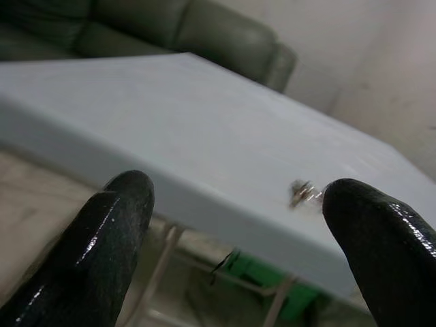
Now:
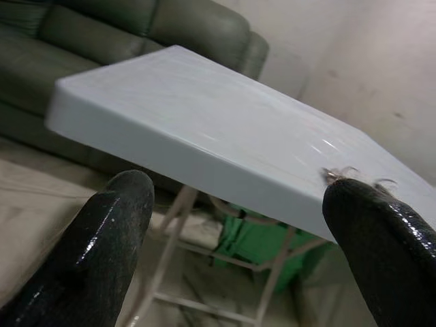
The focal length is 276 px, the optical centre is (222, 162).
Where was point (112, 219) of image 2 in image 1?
on the gripper
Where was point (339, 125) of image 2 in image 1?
[360, 139]
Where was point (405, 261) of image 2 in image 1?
on the gripper
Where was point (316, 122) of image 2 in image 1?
[327, 134]
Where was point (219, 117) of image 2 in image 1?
[185, 120]
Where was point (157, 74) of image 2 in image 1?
[135, 76]
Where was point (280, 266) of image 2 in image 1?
[284, 293]
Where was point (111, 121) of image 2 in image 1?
[23, 114]
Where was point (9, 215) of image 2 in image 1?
[23, 215]
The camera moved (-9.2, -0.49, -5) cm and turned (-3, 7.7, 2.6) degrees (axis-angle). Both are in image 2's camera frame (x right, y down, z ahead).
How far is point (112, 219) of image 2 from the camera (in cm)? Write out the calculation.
Match in image 1: it moves with the camera, so can't triangulate
Depth ≈ 6.8 cm
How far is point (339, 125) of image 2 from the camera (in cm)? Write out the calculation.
Match in image 1: (360, 139)
Lens distortion: small
Corrected for the turn = (360, 139) rotated by (3, -7.7, -2.6) degrees = (316, 121)
Shift in x = 316 - 339 = -23 px
Pixels from centre = 316 - 222 = 94 px
Depth = (focal length · move right - pixels from centre · move ahead) / shift = (276 · (-9.2) - 94 · (-5)) / (-23) = (-2539.2 - (-470)) / (-23) = -2069.2 / (-23) = 90.0 cm
